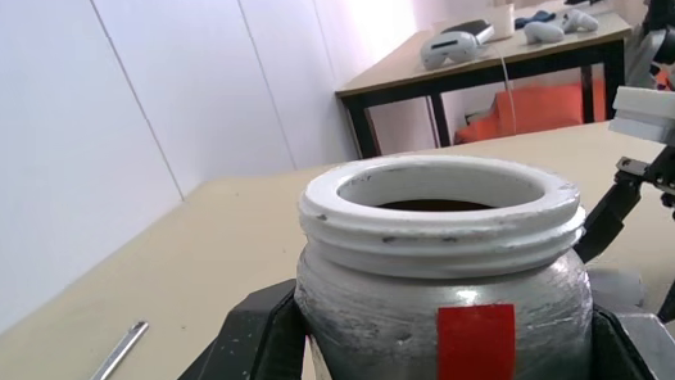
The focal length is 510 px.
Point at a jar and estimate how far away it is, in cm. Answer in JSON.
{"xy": [445, 378], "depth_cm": 6.6}
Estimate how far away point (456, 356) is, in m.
0.065
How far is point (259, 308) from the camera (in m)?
0.081
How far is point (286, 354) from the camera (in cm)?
8.2
